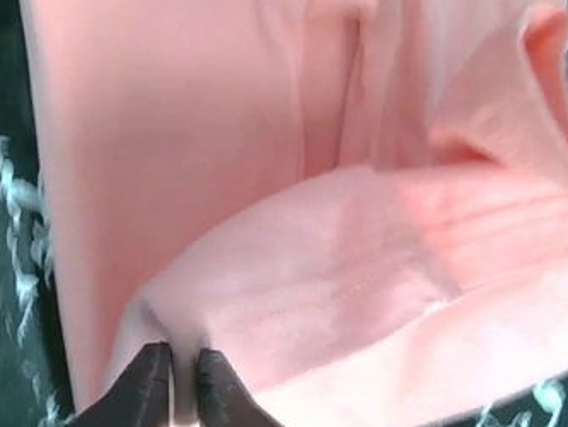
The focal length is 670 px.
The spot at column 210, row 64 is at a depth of 9.9 inches.
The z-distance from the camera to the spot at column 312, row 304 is 6.9 inches.
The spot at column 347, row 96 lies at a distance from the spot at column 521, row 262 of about 3.8 inches.
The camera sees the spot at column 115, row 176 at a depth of 9.9 inches.
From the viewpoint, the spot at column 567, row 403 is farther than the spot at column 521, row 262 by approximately 6.7 inches.
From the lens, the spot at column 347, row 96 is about 10.9 inches away.
